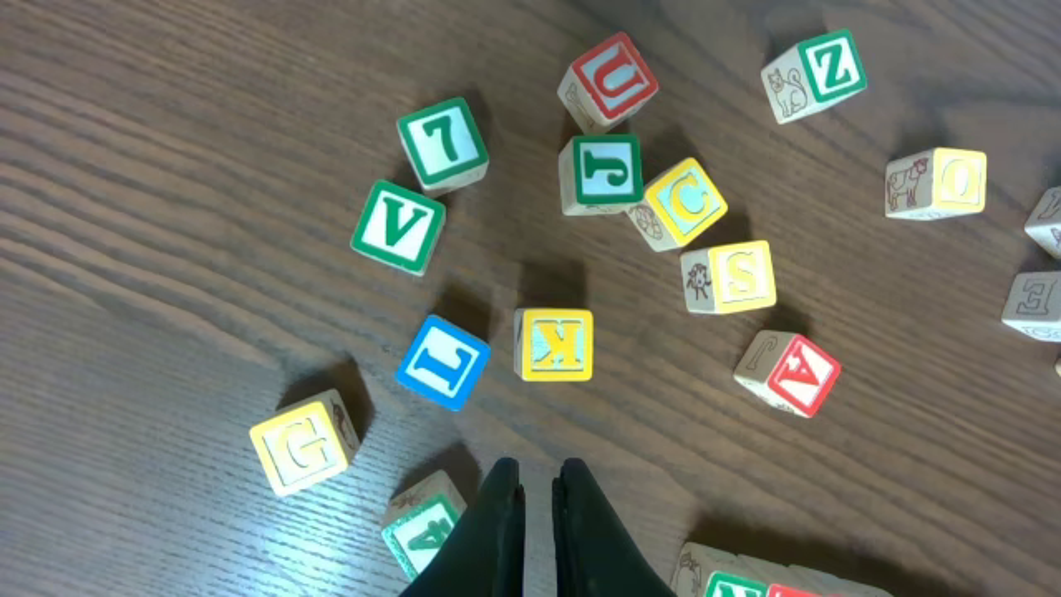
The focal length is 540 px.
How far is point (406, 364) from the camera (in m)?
0.217
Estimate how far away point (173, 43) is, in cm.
23.1
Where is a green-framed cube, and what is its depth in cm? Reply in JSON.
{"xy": [403, 216], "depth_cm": 21.7}
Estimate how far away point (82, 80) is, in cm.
22.6
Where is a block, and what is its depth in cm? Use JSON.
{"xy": [307, 445], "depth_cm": 21.1}
